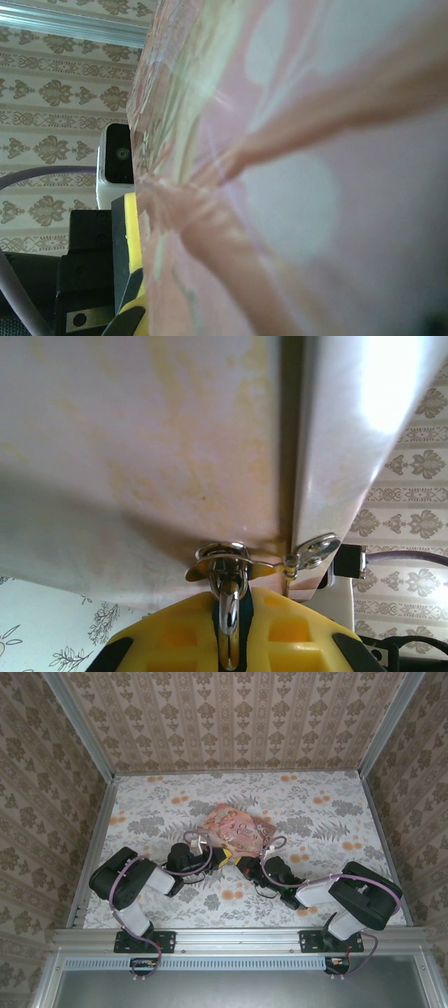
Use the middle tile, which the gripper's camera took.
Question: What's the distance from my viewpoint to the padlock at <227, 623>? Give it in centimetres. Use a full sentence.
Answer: From the lens, the padlock at <227, 623> is about 6.6 cm away.

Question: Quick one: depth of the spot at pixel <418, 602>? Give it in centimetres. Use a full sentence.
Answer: The distance from the camera to the spot at pixel <418, 602> is 65.2 cm.

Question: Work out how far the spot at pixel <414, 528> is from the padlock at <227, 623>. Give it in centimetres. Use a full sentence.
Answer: As the crow flies, the spot at pixel <414, 528> to the padlock at <227, 623> is 73.2 cm.

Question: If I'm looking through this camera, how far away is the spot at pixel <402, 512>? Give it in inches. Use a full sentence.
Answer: The spot at pixel <402, 512> has a depth from the camera of 25.5 in.

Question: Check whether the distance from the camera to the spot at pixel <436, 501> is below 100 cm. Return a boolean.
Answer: true

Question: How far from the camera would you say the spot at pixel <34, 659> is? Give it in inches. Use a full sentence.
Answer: Seen from the camera, the spot at pixel <34, 659> lies at a depth of 4.8 in.

